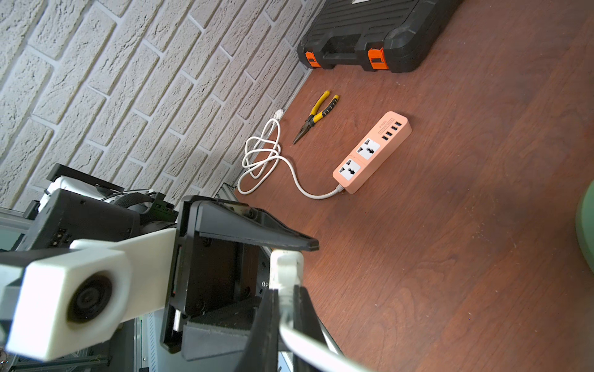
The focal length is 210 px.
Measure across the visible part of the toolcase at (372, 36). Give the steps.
Real size ≈ 34.4 cm
Opposite edges: (303, 36), (437, 36)
Size in the image = 437 - 303 = 134 px
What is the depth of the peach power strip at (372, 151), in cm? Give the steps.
Real size ≈ 5.6 cm
Opposite edges: (361, 140), (383, 161)
Size in the image = √((383 - 361)² + (161 - 140)²) = 30 px
Depth = focal length · real size / size in the image = 210 · 5.6 / 30 = 39.2 cm
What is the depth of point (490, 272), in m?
0.25
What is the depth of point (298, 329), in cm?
7.0
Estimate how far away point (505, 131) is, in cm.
29.8
